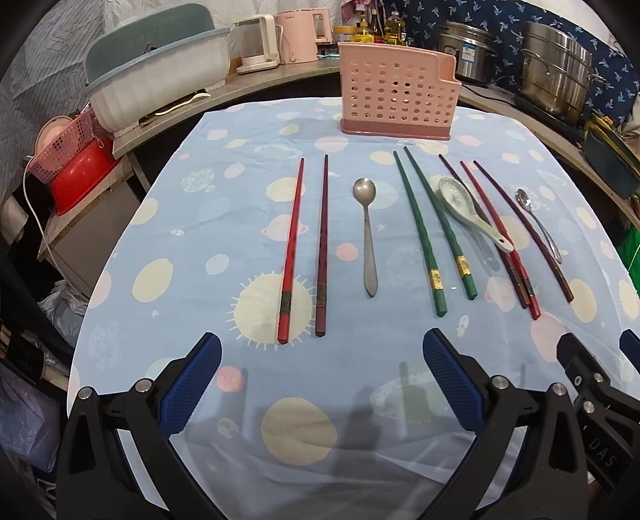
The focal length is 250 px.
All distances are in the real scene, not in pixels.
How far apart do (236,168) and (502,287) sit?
0.342 meters

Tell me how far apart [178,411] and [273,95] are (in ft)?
2.205

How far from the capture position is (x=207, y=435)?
0.122 meters

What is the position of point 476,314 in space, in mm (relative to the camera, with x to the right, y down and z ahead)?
(123, 43, 163)

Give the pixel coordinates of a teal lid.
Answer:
(150, 35)

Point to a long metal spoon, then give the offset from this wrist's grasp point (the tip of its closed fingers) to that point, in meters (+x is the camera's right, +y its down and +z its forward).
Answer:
(367, 236), offset (0.043, -0.056, 0.090)

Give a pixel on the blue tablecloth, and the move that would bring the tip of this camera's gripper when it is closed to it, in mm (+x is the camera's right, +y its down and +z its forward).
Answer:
[199, 223], offset (-134, -75, 119)

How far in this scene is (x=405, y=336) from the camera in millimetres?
161

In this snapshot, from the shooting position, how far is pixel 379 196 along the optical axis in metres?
0.254

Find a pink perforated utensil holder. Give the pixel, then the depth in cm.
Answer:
(397, 95), 28.3 cm

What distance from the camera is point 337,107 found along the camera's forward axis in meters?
0.417

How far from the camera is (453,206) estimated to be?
0.224 meters

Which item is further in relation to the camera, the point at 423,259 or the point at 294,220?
the point at 294,220

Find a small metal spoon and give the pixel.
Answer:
(537, 223)

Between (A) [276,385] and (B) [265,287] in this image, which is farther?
(B) [265,287]

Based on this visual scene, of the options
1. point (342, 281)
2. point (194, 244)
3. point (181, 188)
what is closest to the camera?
point (342, 281)

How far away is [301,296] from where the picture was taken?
0.188m

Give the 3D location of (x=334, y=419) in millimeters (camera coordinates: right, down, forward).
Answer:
(9, 100, 130)

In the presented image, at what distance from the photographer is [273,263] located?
8.30 inches

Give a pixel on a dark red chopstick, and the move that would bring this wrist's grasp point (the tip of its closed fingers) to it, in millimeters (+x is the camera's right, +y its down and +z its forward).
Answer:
(291, 248), offset (-25, -45, 87)

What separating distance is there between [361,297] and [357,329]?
0.027 meters

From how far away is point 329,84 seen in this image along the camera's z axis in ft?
2.056

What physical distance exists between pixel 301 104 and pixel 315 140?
173mm
